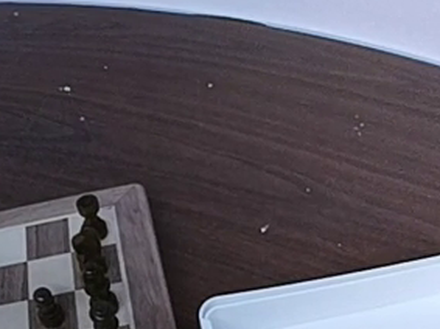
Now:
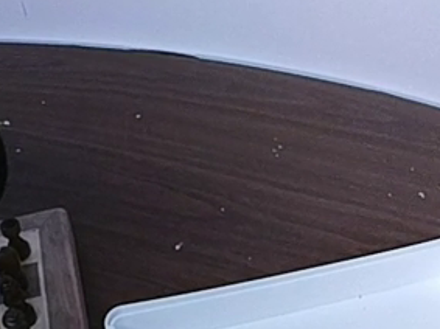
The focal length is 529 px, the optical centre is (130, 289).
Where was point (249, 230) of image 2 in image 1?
[337, 214]
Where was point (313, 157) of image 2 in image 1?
[396, 137]
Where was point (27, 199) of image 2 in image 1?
[96, 172]
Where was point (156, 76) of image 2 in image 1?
[225, 44]
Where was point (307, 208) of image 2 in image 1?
[394, 192]
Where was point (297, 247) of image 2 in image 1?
[387, 234]
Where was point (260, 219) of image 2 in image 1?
[347, 202]
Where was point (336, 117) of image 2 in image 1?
[415, 95]
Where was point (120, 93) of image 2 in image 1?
[188, 60]
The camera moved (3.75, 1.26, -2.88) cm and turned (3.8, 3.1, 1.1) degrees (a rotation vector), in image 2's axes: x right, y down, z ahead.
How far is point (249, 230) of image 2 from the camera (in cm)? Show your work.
In image 1: (337, 214)
Lens distortion: too large to triangulate
Depth ≈ 40.3 cm
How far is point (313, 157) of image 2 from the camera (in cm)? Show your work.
In image 1: (396, 137)
Lens distortion: too large to triangulate
Depth ≈ 45.0 cm
